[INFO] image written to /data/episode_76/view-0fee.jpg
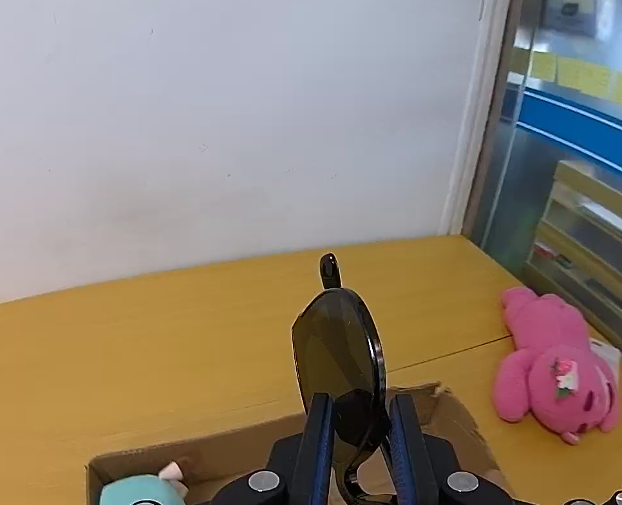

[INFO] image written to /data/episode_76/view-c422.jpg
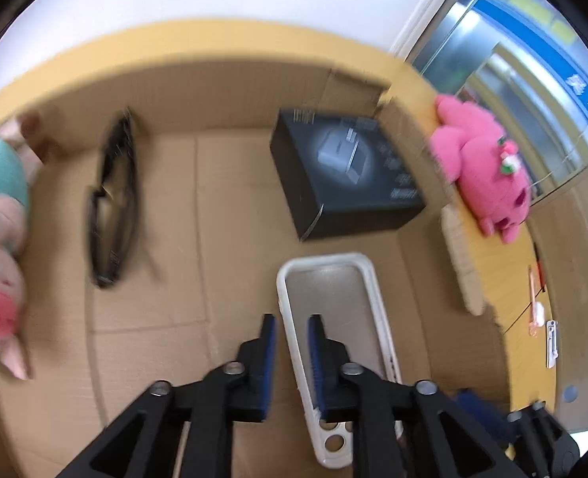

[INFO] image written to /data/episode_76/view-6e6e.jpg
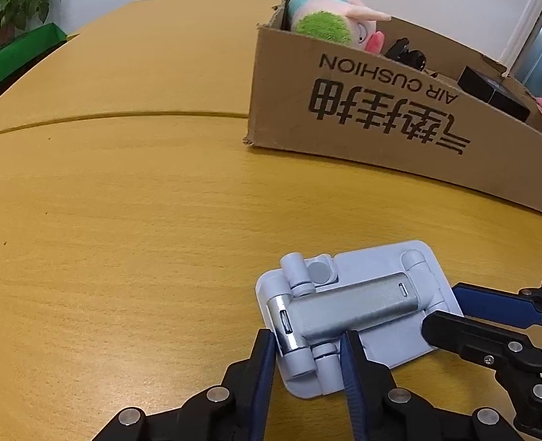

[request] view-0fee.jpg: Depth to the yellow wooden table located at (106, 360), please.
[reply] 57.4cm.
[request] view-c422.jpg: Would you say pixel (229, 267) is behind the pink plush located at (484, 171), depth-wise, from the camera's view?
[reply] No.
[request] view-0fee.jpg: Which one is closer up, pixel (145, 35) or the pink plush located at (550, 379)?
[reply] The pink plush located at (550, 379).
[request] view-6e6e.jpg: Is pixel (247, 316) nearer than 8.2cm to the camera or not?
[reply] No.
